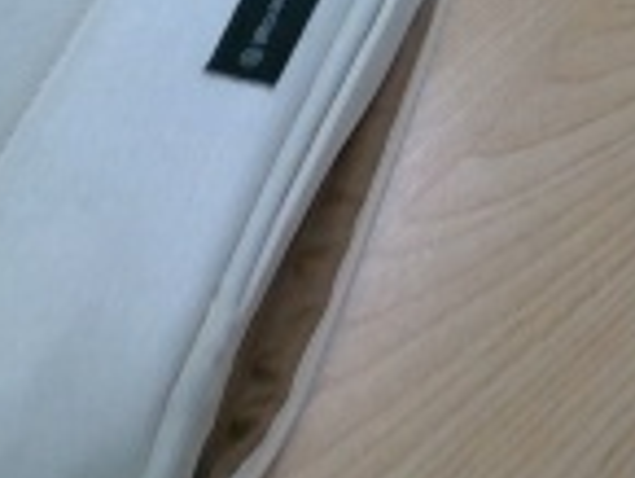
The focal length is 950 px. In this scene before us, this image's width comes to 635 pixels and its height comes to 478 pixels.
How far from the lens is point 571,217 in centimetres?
20.9

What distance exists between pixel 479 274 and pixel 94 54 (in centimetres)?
9.3

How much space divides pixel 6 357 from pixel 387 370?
0.237 feet

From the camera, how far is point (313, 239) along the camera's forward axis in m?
0.19

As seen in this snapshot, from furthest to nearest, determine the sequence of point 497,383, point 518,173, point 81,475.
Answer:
point 518,173 > point 497,383 > point 81,475

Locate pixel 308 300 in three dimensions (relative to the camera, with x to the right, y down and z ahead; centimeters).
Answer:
(-0.2, 1.2, 18.7)

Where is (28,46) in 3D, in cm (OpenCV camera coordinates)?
(-6.2, -4.1, 20.0)

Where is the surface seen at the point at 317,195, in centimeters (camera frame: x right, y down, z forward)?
(-0.1, -0.9, 19.9)

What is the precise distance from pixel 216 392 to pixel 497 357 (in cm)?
5.7

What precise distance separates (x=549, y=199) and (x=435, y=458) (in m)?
0.06

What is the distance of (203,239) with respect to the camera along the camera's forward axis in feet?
0.60

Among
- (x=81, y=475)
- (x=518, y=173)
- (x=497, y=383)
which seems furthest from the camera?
(x=518, y=173)

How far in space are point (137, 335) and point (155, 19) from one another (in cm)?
7.4

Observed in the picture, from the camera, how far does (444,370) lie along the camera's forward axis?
187 millimetres

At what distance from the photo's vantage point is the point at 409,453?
0.18 m

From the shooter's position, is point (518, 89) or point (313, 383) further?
point (518, 89)

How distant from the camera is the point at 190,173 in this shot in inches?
7.50

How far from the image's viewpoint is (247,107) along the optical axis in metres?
0.20

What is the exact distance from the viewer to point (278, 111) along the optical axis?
0.20m

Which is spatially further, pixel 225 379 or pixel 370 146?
pixel 370 146

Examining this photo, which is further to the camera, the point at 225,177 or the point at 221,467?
the point at 225,177

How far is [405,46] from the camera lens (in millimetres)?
221
